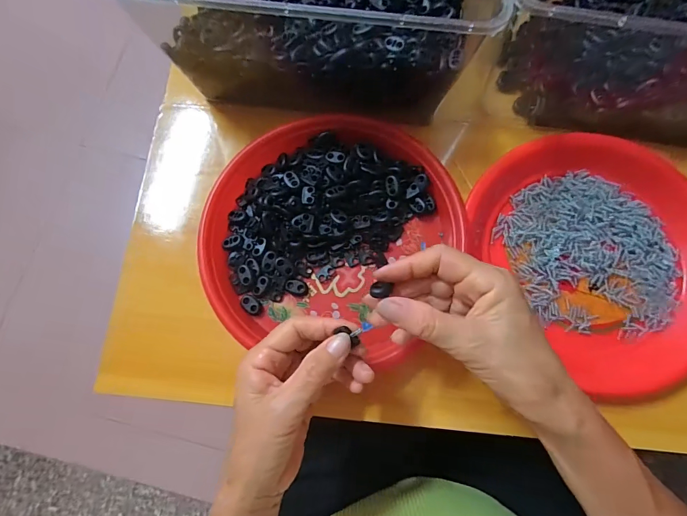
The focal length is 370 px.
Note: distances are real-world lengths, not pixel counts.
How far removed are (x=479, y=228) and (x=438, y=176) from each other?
0.205 ft

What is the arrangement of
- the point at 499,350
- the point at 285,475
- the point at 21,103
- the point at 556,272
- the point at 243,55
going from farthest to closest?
the point at 21,103, the point at 243,55, the point at 556,272, the point at 285,475, the point at 499,350

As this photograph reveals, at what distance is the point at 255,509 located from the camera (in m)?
0.23

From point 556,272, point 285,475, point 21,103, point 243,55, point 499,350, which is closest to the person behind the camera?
point 499,350

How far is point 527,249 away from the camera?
346 mm

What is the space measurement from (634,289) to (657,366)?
6.9 centimetres

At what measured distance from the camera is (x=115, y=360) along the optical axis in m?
0.36

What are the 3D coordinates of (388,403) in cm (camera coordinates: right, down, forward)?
(4.0, 12.9, 32.7)

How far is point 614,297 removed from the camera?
33.7 centimetres

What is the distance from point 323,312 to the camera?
343 mm

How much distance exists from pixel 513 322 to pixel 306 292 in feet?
0.61

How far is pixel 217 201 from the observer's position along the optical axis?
1.152 feet

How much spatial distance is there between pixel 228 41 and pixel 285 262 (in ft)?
0.78

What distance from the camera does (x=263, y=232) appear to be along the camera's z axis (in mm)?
351

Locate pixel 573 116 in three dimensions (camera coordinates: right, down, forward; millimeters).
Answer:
(229, -140, 367)

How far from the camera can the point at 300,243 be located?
1.129 ft

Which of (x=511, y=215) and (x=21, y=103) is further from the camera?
(x=21, y=103)

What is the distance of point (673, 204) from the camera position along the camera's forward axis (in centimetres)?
34.6

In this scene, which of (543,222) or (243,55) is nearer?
(543,222)

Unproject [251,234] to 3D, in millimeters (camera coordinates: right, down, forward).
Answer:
(-88, -22, 353)

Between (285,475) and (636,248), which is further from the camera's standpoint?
(636,248)

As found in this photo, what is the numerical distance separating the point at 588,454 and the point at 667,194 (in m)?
0.27

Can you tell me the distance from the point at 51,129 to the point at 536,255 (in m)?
1.81
